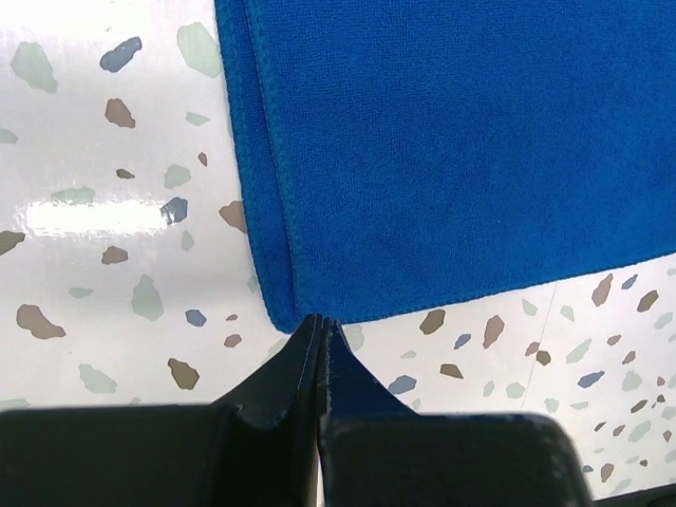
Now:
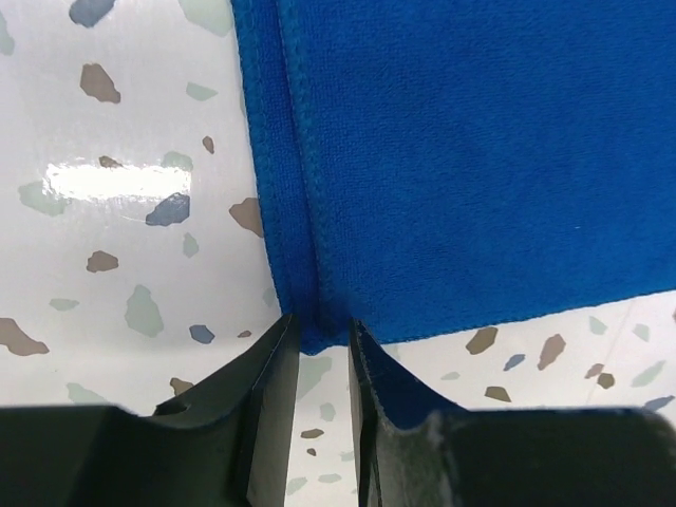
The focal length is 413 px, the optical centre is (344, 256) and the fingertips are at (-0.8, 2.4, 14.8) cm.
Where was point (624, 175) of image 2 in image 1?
[531, 179]
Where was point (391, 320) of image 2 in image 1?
[353, 301]
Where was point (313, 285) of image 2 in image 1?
[288, 272]
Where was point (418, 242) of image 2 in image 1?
[371, 234]
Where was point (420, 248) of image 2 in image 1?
[374, 240]
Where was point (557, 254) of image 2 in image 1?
[485, 243]
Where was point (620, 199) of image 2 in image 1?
[530, 198]
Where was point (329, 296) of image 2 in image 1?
[301, 281]
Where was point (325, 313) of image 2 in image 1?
[299, 296]
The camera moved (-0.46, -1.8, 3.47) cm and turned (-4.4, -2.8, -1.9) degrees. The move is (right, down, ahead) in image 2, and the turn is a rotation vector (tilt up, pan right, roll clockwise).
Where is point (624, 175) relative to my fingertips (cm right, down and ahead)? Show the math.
Match in image 1: (531, 179)
Lens distortion: small
Without the rotation = (531, 179) rotated by (4.4, 2.8, 1.9) degrees = (563, 150)
Disparity in x = 563 - 624 = -61 px
Pixels from centre = 563 - 344 = 219 px
Depth = (focal length * move right - pixels from centre * move ahead) / disparity = (413 * (-0.46) - 219 * 3.47) / (-61) = (-189.98 - 759.93) / (-61) = -949.91 / (-61) = 15.6 cm
Right of the camera = (x - centre x) * depth / focal length = (624 - 344) * 15.6 / 413 = 10.6 cm
Down from the camera = (y - centre y) * depth / focal length = (175 - 256) * 15.6 / 413 = -3.1 cm
From the fingertips = (right, down, depth) - fingertips = (10.6, -3.1, 15.6) - (-0.8, 2.4, 14.8) = (11.4, -5.5, 0.8) cm
Would closing now pinch that exact spot? no
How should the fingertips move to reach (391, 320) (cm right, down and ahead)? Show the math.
Match in image 1: (353, 301)
Lens distortion: small
Without the rotation = (353, 301) rotated by (4.4, 2.8, 1.9) degrees = (372, 270)
Disparity in y = 270 - 320 = -50 px
Pixels from centre = 270 - 256 = 14 px
Depth = (focal length * move down - pixels from centre * move ahead) / disparity = (413 * (-1.8) - 14 * 3.47) / (-50) = (-743.4 - 48.58) / (-50) = -791.98 / (-50) = 15.8 cm
Right of the camera = (x - centre x) * depth / focal length = (391 - 344) * 15.8 / 413 = 1.8 cm
Down from the camera = (y - centre y) * depth / focal length = (320 - 256) * 15.8 / 413 = 2.4 cm
From the fingertips = (right, down, depth) - fingertips = (1.8, 2.4, 15.8) - (-0.8, 2.4, 14.8) = (2.6, 0.0, 1.0) cm
Would closing now pinch that exact spot? maybe
